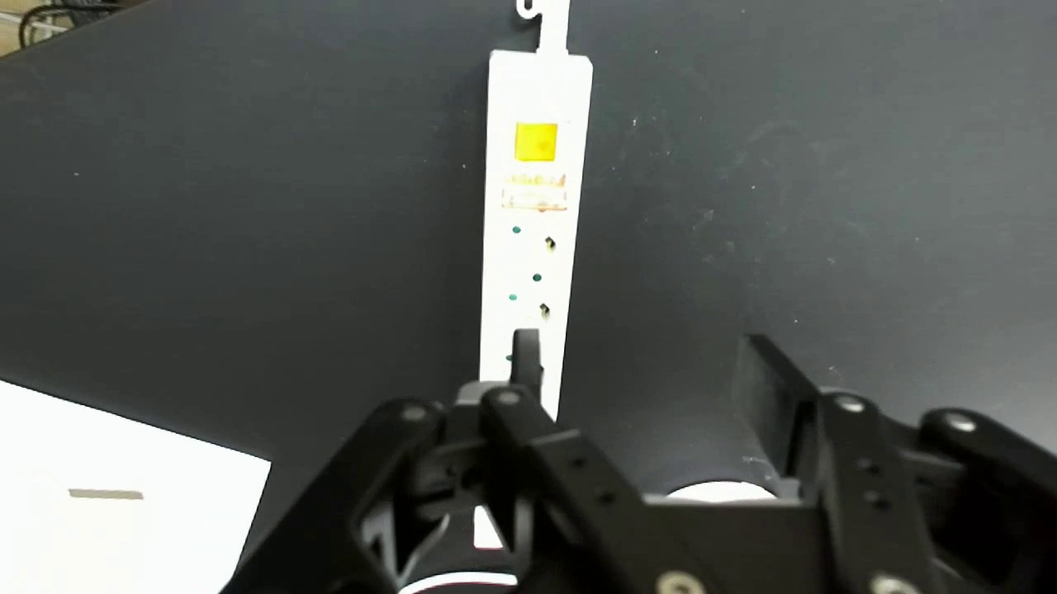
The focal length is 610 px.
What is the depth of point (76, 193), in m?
0.34
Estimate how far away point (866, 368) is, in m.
0.42
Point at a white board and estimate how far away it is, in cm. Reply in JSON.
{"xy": [124, 504], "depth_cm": 44.2}
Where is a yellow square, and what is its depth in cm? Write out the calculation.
Position in the image: (535, 142)
Edges: (515, 142), (556, 142)
Size in pixels = 556 - 515 = 41 px
Actual size ≈ 2.2 cm
Depth = focal length × actual size / size in pixels = 610 × 2.2 / 41 = 32.7 cm
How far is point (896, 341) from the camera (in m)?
0.41
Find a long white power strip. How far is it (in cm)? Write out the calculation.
Position in the image: (541, 91)
Edges: (485, 204), (578, 210)
Size in pixels = √((578 - 485)² + (210 - 204)²) = 93 px
Actual size ≈ 5.2 cm
Depth = focal length × actual size / size in pixels = 610 × 5.2 / 93 = 34.1 cm
